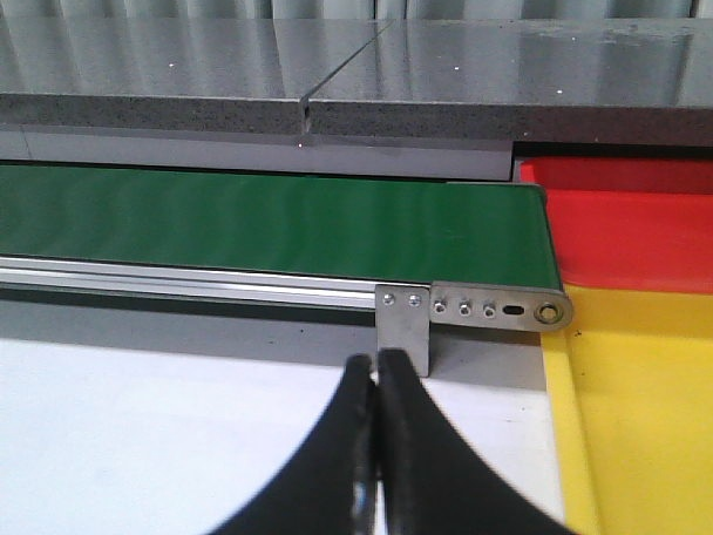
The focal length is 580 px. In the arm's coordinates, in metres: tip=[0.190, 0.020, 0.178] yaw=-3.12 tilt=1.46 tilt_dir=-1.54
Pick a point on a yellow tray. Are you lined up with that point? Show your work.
Yellow tray: pixel (669, 419)
Where the gripper would land if lowered vertically: below the picture
Gap right in the picture ≈ 0.153 m
Gap up in the picture ≈ 0.160 m
Picture right, in the arm's axes = (cos(yaw), sin(yaw)) = (cos(-3.12), sin(-3.12)) = (-1.000, -0.022)
Picture up, in the arm's axes = (-sin(yaw), cos(yaw)) = (0.022, -1.000)
Move = gap right · picture right + gap up · picture up = 0.153 · (-1.000, -0.022) + 0.160 · (0.022, -1.000) = (-0.149, -0.163) m
Goal = tip + move = (0.190, 0.020) + (-0.149, -0.163) = (0.041, -0.143) m
Length of the move = √((-0.149)² + (-0.163)²) = 0.221 m
Lined up (within 0.02 m)? 0.221 ≥ 0.02, so no
